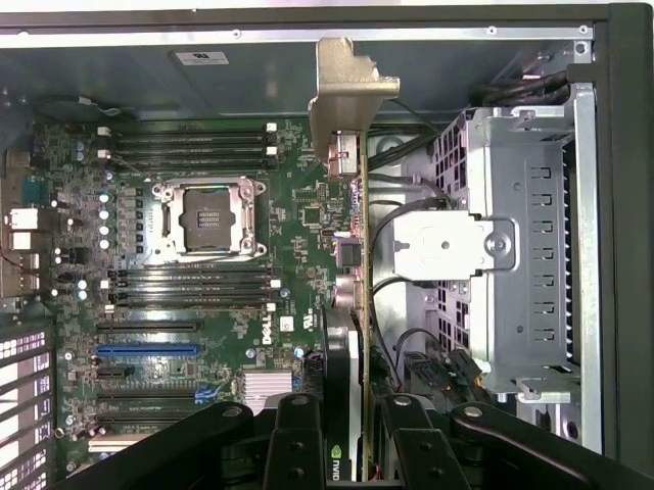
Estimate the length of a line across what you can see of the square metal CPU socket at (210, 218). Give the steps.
Physical size ≈ 8.3 cm
Opposite edges: (162, 220), (254, 218)
Size in pixels = √((254 − 162)² + (220 − 218)²) = 92 px
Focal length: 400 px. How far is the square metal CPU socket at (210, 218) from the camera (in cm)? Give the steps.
Depth = focal length × physical size ÷ size in pixels = 400 × 8.3 ÷ 92 = 36.1 cm
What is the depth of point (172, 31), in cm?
21.6
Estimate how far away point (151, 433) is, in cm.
36.0
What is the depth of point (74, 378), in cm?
36.0
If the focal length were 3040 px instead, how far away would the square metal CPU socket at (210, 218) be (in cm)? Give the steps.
Depth = focal length × physical size ÷ size in pixels = 3040 × 8.3 ÷ 92 = 274.3 cm
